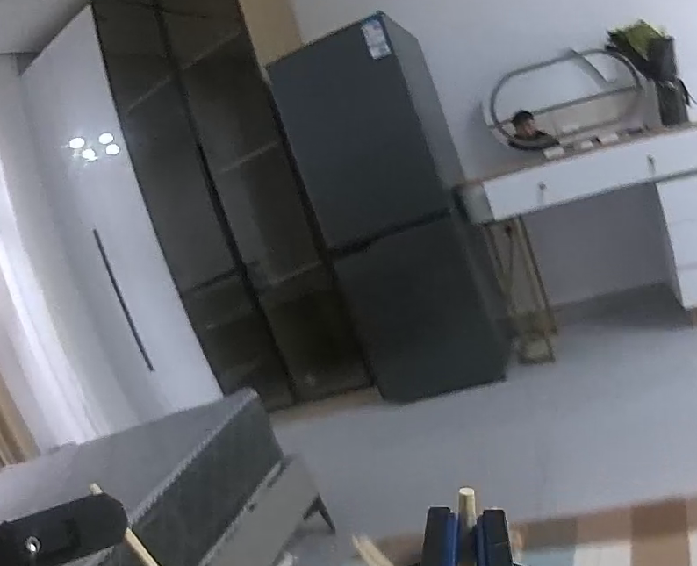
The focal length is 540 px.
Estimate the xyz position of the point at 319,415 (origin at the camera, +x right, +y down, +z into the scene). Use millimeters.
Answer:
(-132, 555, 2252)

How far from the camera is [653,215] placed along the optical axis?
1832 millimetres

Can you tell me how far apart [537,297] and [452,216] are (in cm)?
65.2

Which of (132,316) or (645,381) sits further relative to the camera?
(132,316)

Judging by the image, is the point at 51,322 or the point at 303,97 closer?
the point at 303,97

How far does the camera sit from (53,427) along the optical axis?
304.4 cm

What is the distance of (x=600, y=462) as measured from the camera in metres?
1.148

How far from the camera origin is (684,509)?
45.5cm

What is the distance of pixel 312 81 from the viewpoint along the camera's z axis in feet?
6.033

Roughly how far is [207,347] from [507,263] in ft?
4.556

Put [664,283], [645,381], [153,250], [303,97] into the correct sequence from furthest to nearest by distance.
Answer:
[153,250], [664,283], [303,97], [645,381]

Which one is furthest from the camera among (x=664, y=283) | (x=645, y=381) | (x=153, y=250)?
(x=153, y=250)

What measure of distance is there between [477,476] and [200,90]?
182.6cm

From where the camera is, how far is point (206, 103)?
2124mm

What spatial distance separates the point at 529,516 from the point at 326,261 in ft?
4.190

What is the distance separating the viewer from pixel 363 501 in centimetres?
144.1

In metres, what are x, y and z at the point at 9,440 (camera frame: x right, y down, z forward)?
(-2.814, 1.060, 3.624)

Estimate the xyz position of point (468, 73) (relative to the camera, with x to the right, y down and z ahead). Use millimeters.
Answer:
(459, -904, 2139)

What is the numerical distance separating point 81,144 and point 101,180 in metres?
0.245

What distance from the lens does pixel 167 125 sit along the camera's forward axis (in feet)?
7.296

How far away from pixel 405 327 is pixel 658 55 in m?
1.421

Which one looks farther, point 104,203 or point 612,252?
point 104,203

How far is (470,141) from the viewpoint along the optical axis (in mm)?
2208
